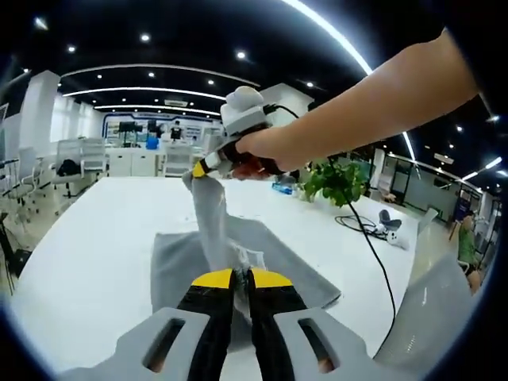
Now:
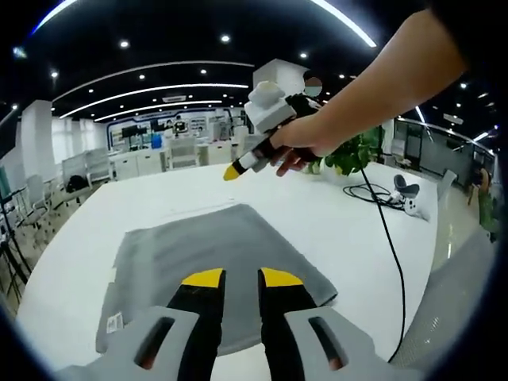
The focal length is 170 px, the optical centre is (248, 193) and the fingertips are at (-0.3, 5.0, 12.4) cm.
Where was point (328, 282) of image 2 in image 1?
[334, 287]
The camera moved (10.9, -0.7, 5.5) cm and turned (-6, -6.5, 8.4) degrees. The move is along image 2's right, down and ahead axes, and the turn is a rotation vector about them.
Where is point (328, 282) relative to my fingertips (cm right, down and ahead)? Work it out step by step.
Match in image 1: (334, 287)
Lens distortion: too large to triangulate
Depth by eye ≈ 23.8 cm
Right of the camera ≈ 13.9 cm
Down from the camera ≈ 15.2 cm
From the fingertips = (right, down, depth) − fingertips = (13.9, 15.2, 23.8) − (-0.3, 5.0, 12.4) = (14.2, 10.2, 11.4) cm
Would the fingertips close on that exact spot? no
